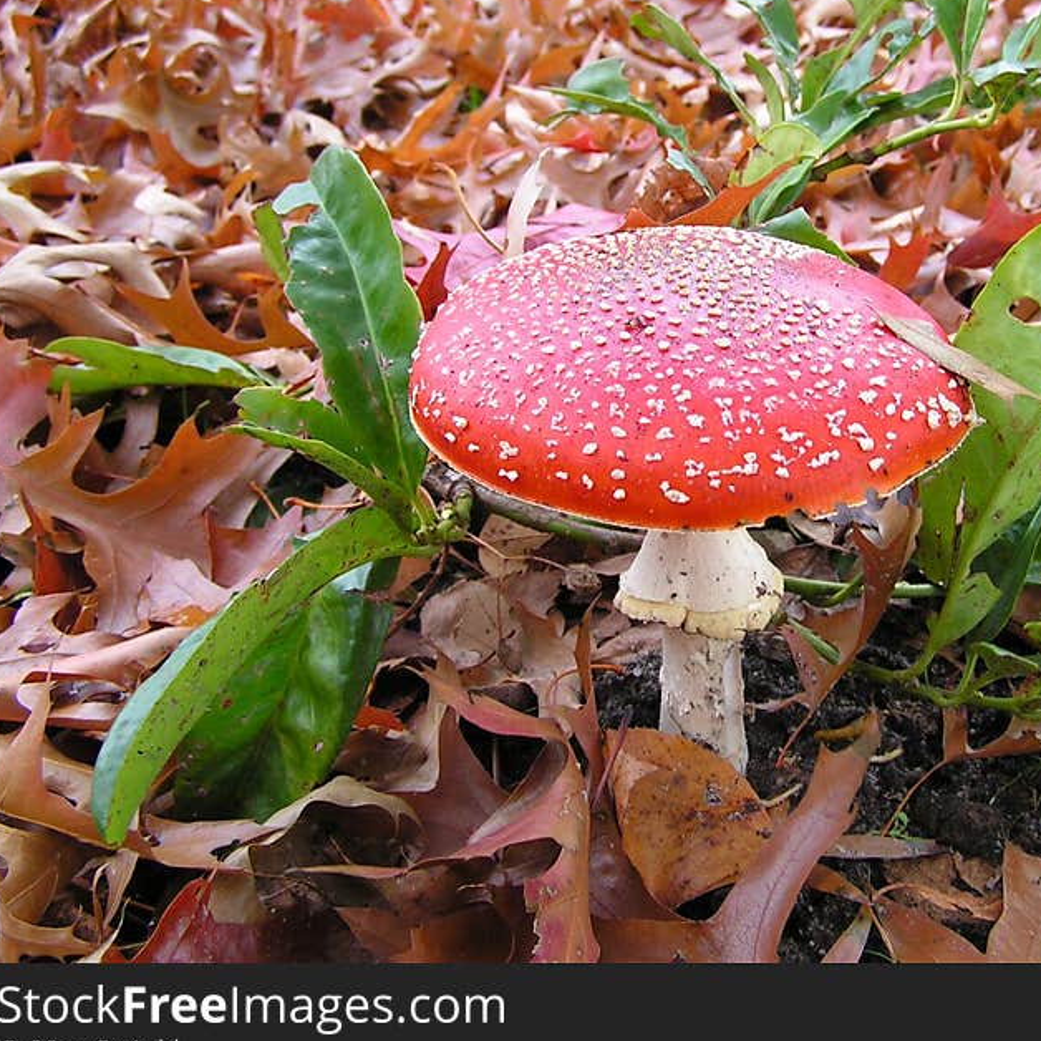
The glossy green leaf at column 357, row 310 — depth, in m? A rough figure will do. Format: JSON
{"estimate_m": 0.38}
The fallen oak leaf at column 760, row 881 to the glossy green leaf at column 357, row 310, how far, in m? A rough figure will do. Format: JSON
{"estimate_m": 0.17}
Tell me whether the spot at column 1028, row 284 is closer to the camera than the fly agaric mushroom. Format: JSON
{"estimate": false}
